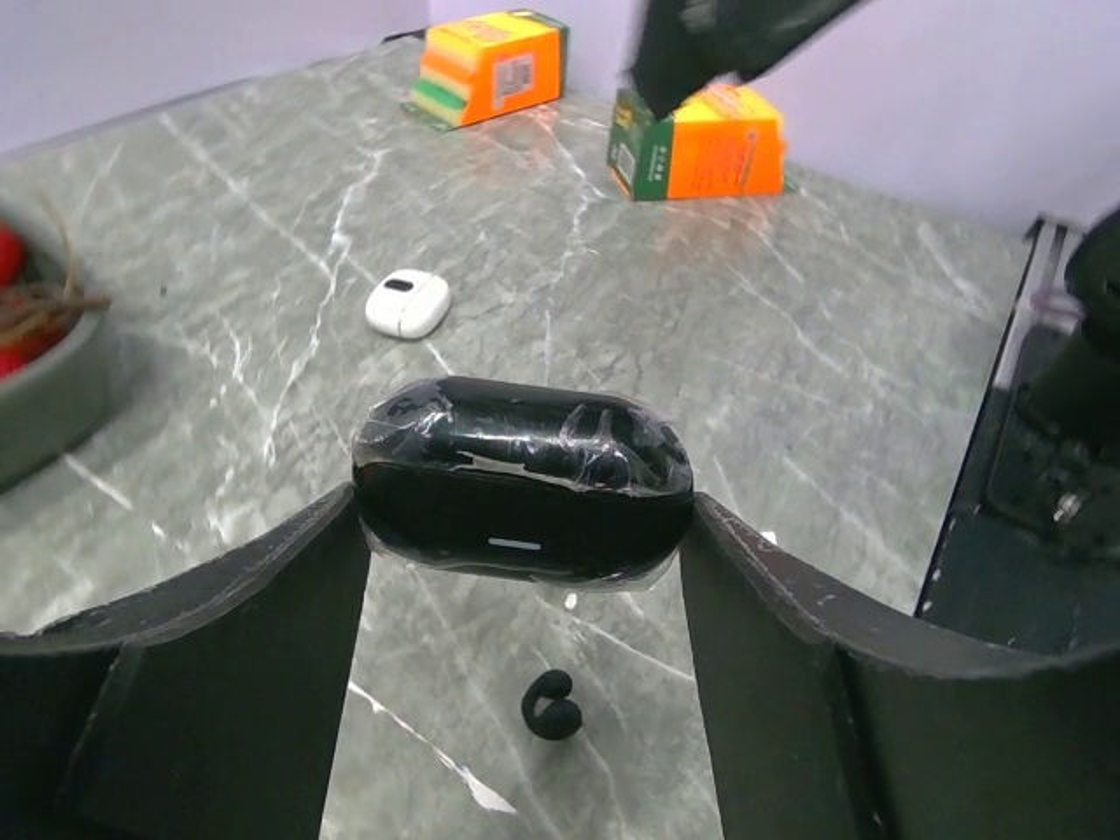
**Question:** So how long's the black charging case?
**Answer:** 6.3 cm.

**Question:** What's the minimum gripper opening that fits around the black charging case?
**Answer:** 3.6 cm.

